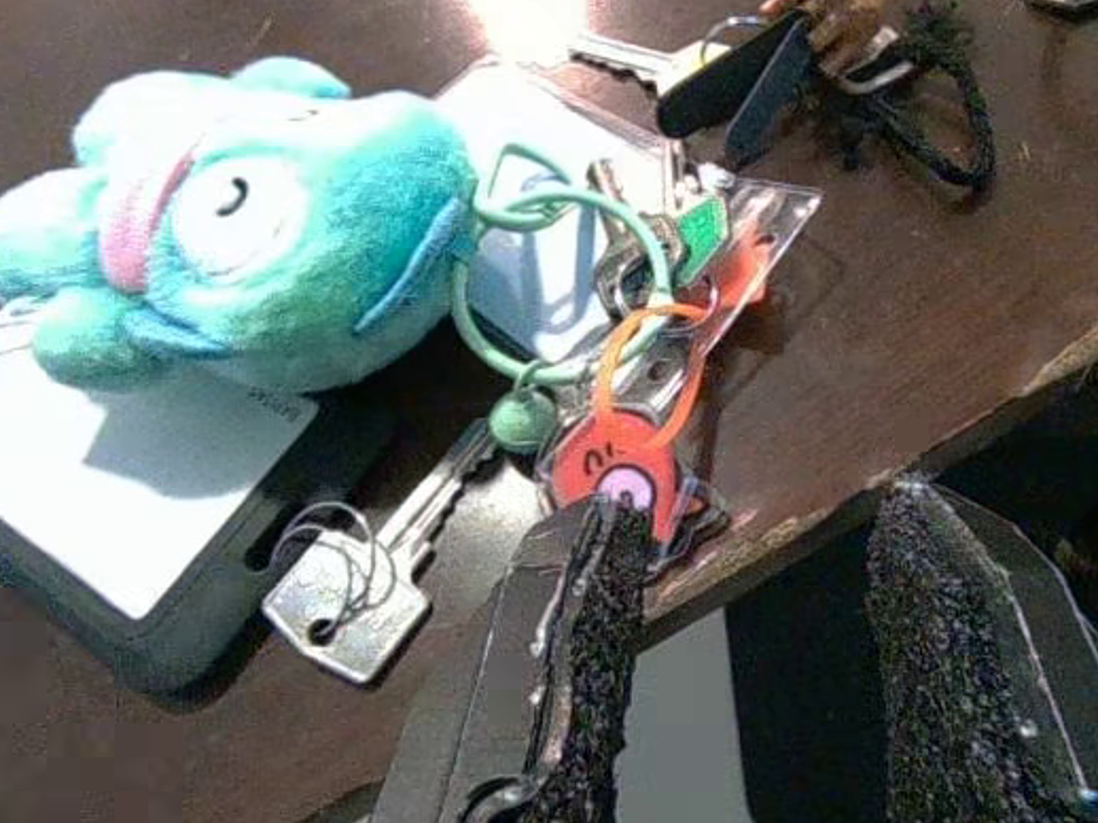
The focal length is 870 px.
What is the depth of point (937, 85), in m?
0.198
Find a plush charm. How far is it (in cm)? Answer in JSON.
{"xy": [259, 225], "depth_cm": 14.4}
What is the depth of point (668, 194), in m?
0.188
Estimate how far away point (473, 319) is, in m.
0.180
